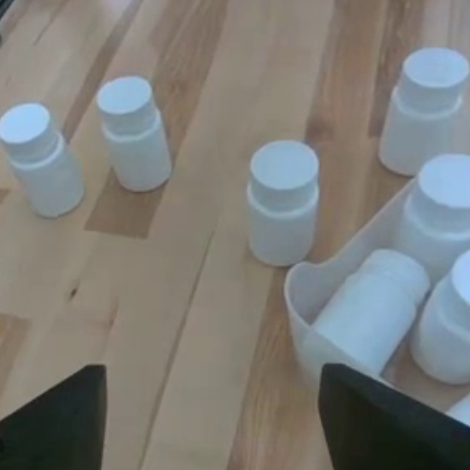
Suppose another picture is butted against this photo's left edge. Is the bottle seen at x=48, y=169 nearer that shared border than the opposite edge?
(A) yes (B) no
(A) yes
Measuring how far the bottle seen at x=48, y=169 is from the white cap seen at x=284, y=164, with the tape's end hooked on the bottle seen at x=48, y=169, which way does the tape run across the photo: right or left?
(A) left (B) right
(B) right
